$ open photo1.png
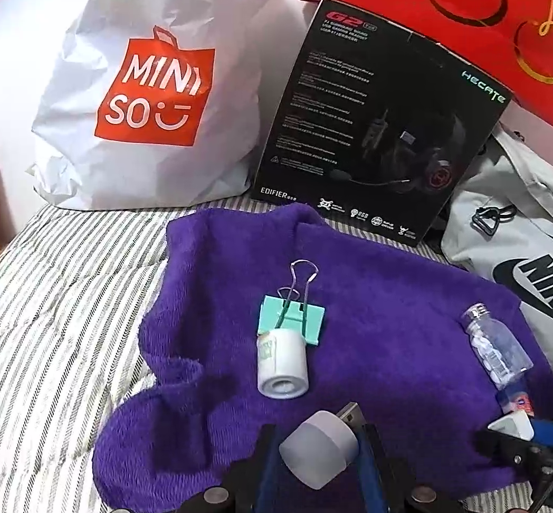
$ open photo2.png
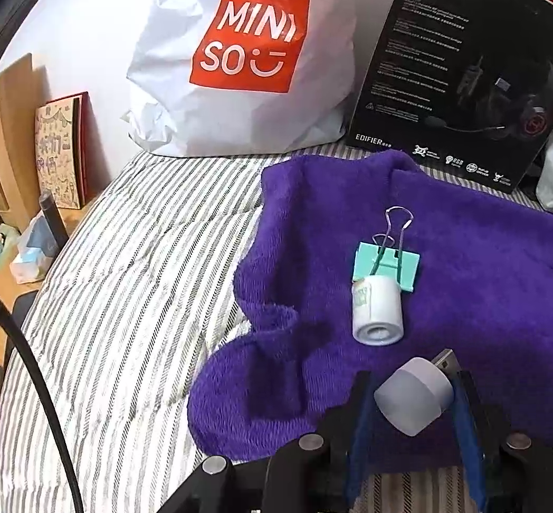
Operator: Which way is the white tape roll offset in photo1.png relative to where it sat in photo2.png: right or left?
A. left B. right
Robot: A
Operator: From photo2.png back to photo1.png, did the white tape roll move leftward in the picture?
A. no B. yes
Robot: B
